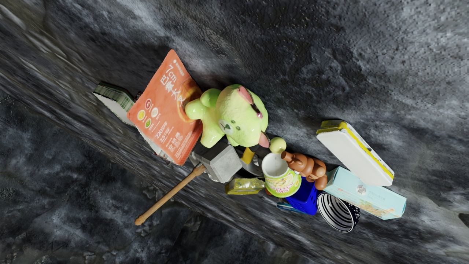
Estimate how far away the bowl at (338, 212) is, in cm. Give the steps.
Edges: (316, 201), (358, 221)
Real span across the view ≈ 12.5 cm
Apparent span = √((358 - 316)² + (221 - 201)²) = 47 px
Focal length ≈ 340 px
Distance from the camera = focal length × real span / apparent span = 340 × 12.5 / 47 = 90.4 cm
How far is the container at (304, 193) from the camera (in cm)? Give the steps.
Edges: (286, 197), (315, 214)
Real span across the view ≈ 9.6 cm
Apparent span = √((315 - 286)² + (214 - 197)²) = 34 px
Distance from the camera = focal length × real span / apparent span = 340 × 9.6 / 34 = 96.0 cm
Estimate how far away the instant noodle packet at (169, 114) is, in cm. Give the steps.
Edges: (171, 49), (180, 165)
Real span across the view ≈ 24.5 cm
Apparent span = √((180 - 171)² + (165 - 49)²) = 116 px
Distance from the camera = focal length × real span / apparent span = 340 × 24.5 / 116 = 71.8 cm
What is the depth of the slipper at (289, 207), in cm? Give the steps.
Edges: (276, 203), (307, 213)
Real span across the view ≈ 11.1 cm
Apparent span = √((307 - 276)² + (213 - 203)²) = 33 px
Distance from the camera = focal length × real span / apparent span = 340 × 11.1 / 33 = 114.4 cm
